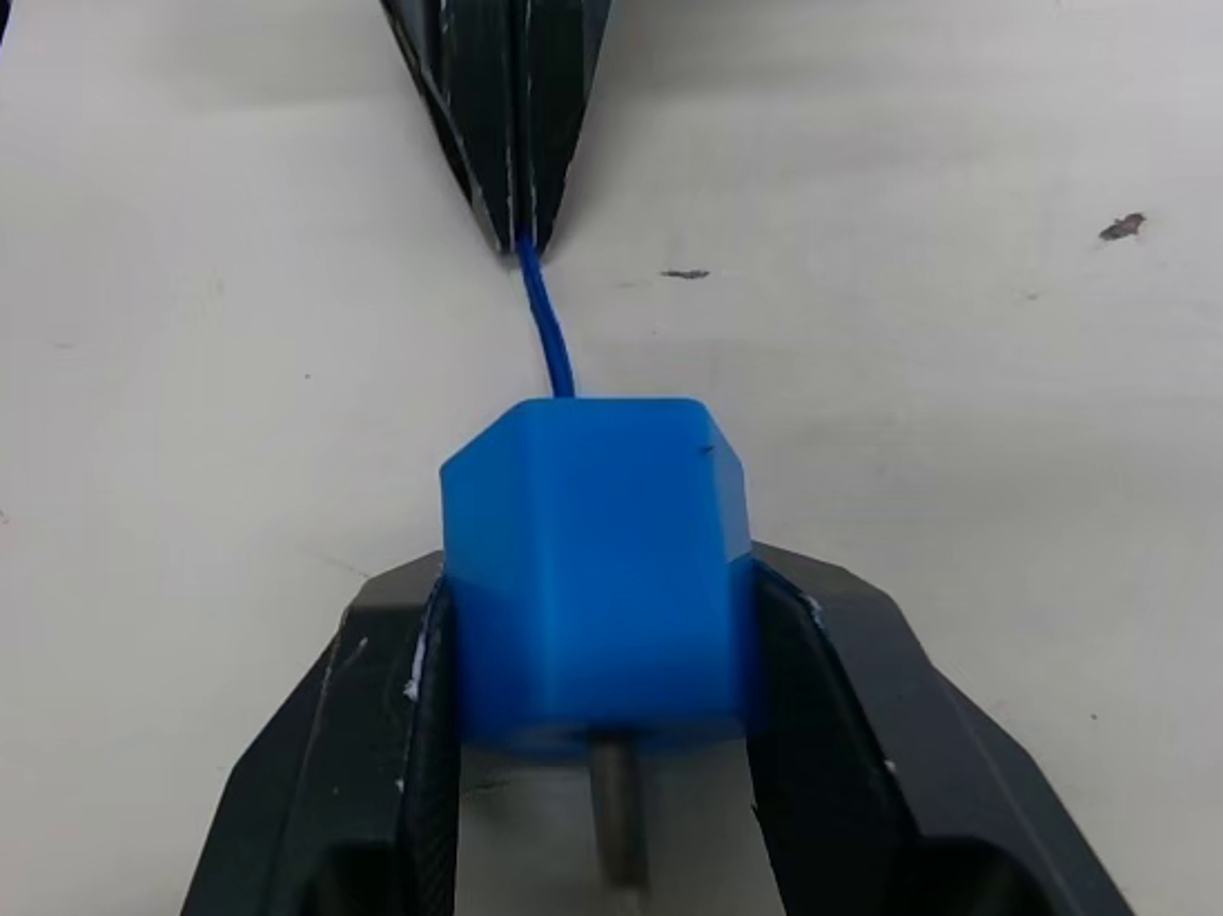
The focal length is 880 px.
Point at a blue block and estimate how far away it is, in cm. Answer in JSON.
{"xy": [591, 511], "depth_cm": 7.5}
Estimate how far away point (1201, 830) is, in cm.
8.9
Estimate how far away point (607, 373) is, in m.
0.110
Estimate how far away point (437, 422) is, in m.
0.108
